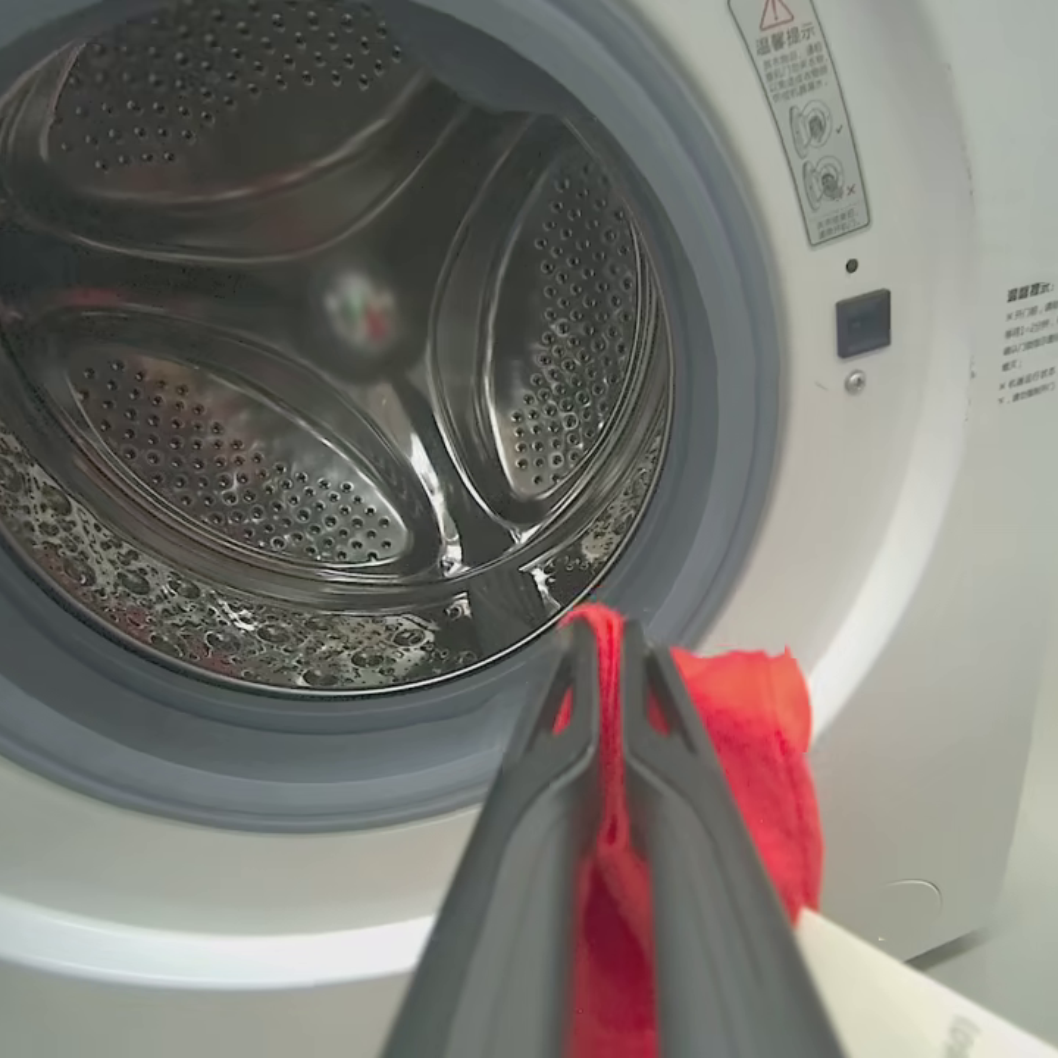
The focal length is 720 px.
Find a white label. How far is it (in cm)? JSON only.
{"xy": [782, 38], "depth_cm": 21.6}
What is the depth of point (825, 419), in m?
0.280
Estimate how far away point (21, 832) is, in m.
0.273
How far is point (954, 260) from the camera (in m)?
0.249
